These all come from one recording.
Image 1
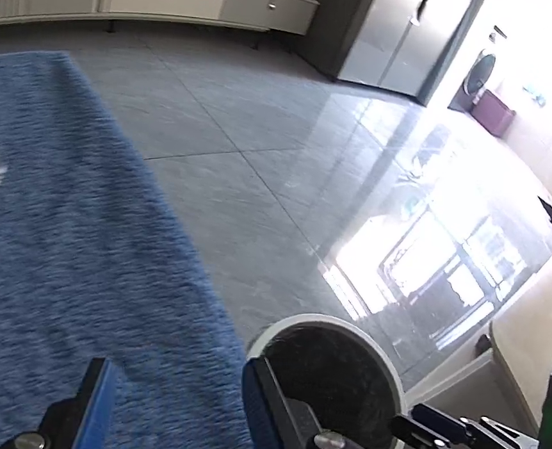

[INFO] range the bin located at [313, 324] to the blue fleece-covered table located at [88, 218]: 0.365 m
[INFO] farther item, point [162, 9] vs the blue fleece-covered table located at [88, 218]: point [162, 9]
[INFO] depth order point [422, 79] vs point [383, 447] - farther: point [422, 79]
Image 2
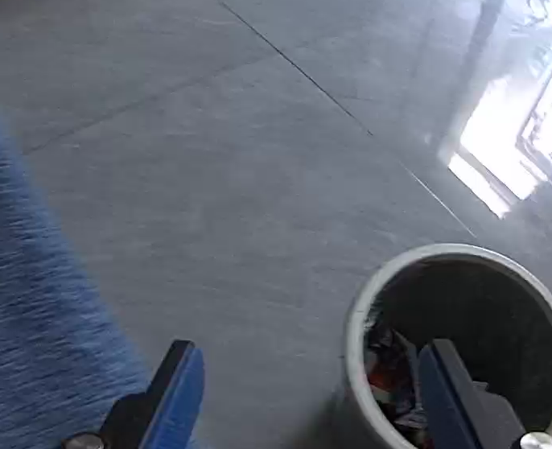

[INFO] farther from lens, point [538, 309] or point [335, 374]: point [335, 374]
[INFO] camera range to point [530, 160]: 0.963 m
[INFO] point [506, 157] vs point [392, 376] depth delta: 0.423 m
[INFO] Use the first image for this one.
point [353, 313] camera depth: 0.927 m
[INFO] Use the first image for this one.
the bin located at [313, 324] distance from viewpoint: 0.520 m
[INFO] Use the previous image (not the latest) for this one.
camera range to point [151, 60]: 1.475 m
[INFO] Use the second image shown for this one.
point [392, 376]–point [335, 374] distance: 0.146 m
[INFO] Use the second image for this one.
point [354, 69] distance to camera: 1.085 m
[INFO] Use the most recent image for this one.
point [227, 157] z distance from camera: 0.892 m
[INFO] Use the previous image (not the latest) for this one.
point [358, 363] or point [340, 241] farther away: point [340, 241]
